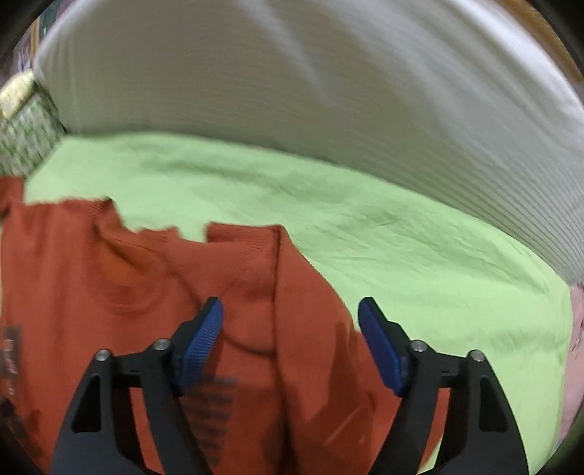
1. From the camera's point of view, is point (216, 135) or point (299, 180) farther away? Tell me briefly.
Ranking point (299, 180) and point (216, 135) by depth, the farther comes out as point (216, 135).
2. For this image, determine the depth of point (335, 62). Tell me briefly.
In camera coordinates, point (335, 62) has a depth of 16.7 centimeters.
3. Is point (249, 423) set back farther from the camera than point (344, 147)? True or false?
false
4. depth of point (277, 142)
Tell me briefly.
The distance from the camera to point (277, 142) is 25.9 centimeters.
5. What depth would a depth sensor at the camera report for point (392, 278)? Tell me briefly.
Point (392, 278) has a depth from the camera of 19.1 centimeters.
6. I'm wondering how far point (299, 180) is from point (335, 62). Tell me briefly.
The direct distance between point (335, 62) and point (299, 180) works out to 13.4 centimeters.
